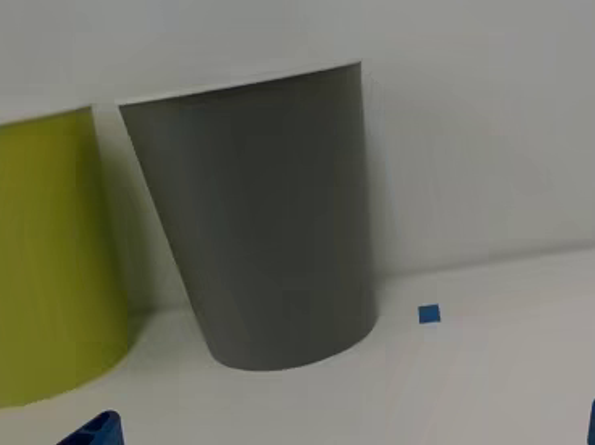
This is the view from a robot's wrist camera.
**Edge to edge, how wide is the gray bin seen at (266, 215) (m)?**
It's about 0.161 m across.

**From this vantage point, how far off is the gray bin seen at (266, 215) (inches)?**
Around 18.4 in.

